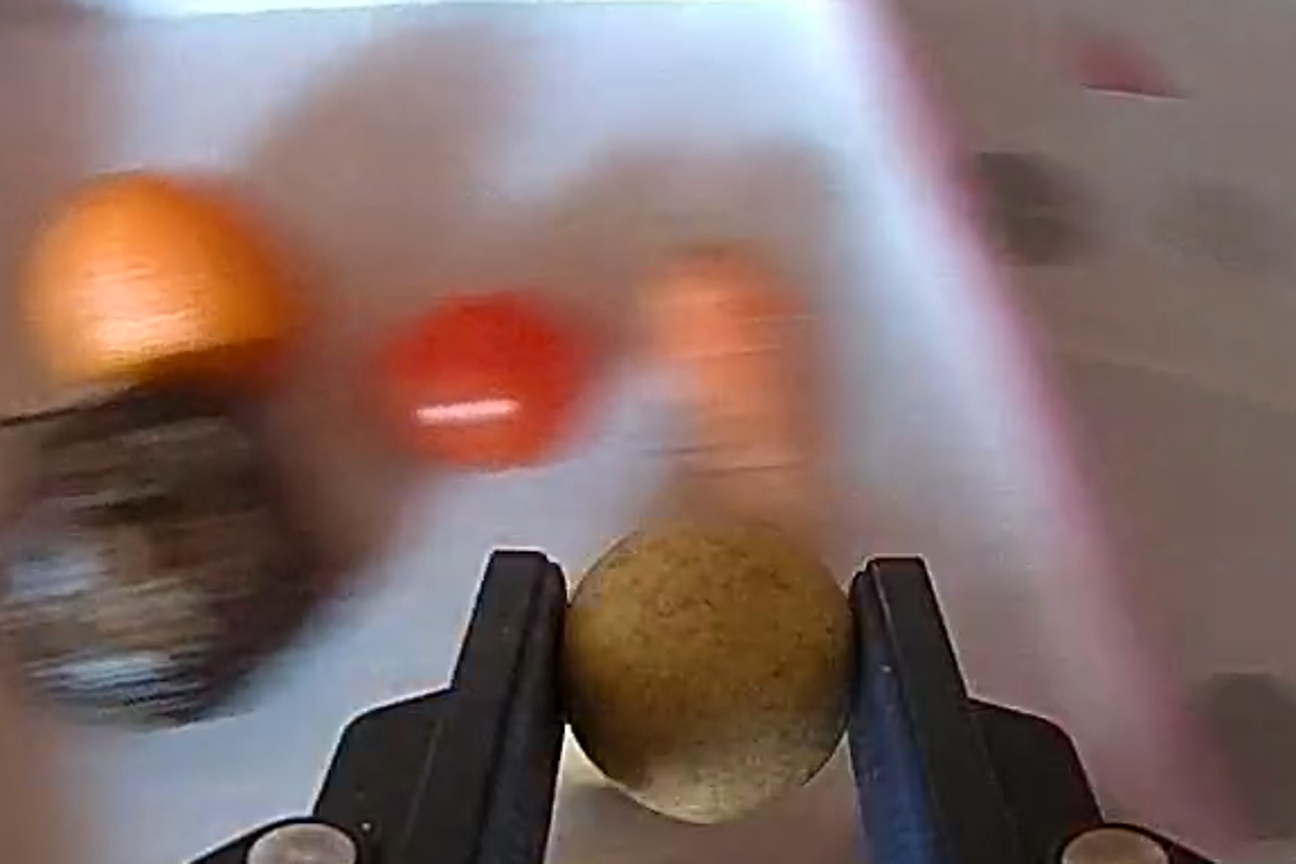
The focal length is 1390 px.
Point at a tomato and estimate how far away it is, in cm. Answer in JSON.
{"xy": [489, 374], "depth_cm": 19.9}
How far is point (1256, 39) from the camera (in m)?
0.338
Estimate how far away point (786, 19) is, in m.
0.292
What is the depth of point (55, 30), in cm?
25.7
